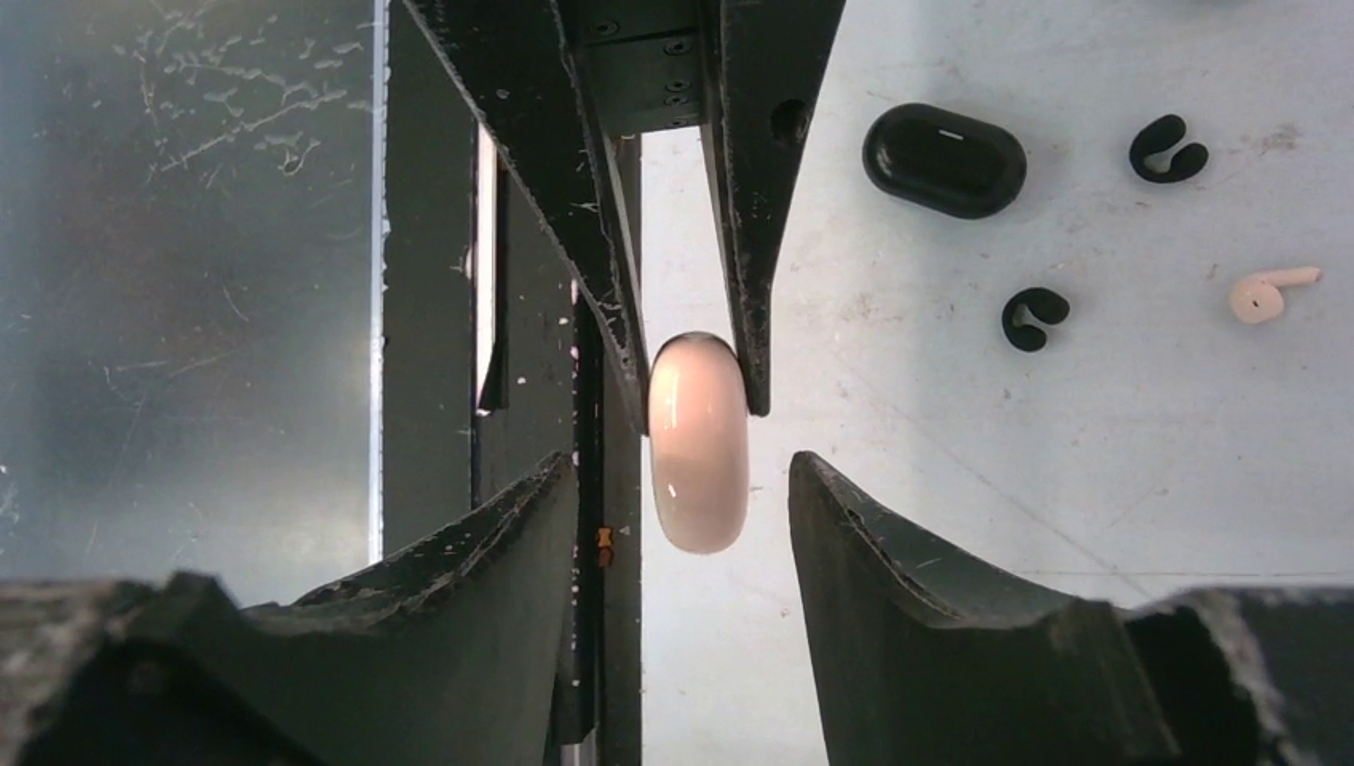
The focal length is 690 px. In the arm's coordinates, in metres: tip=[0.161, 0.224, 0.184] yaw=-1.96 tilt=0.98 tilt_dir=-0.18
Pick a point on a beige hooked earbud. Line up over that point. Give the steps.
Beige hooked earbud: at (1257, 299)
Spot straight below the gripper: (679, 466)
Error right in the image ≈ 0.179 m
Error up in the image ≈ 0.055 m
Image right, in the arm's axes = (cos(yaw), sin(yaw)) = (cos(-1.96), sin(-1.96)) = (-0.379, -0.925)
Image up, in the arm's axes = (-sin(yaw), cos(yaw)) = (0.925, -0.379)
Move = error right × image right + error up × image up = 0.179 × (-0.379, -0.925) + 0.055 × (0.925, -0.379) = (-0.017, -0.186) m
New position = tip + move = (0.161, 0.224) + (-0.017, -0.186) = (0.144, 0.038) m
Distance to move = √((-0.017)² + (-0.186)²) = 0.187 m
Already lined up (within 0.02 m)? 0.187 ≥ 0.02, so no
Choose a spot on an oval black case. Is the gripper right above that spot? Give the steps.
Oval black case: at (942, 158)
Spot straight below the gripper: (679, 466)
Error right in the image ≈ 0.066 m
Error up in the image ≈ 0.118 m
Image right, in the arm's axes = (cos(yaw), sin(yaw)) = (cos(-1.96), sin(-1.96)) = (-0.379, -0.925)
Image up, in the arm's axes = (-sin(yaw), cos(yaw)) = (0.925, -0.379)
Move = error right × image right + error up × image up = 0.066 × (-0.379, -0.925) + 0.118 × (0.925, -0.379) = (0.084, -0.106) m
New position = tip + move = (0.161, 0.224) + (0.084, -0.106) = (0.245, 0.118) m
Distance to move = √(0.084² + (-0.106)²) = 0.135 m
Lined up (within 0.02 m)? 0.135 ≥ 0.02, so no
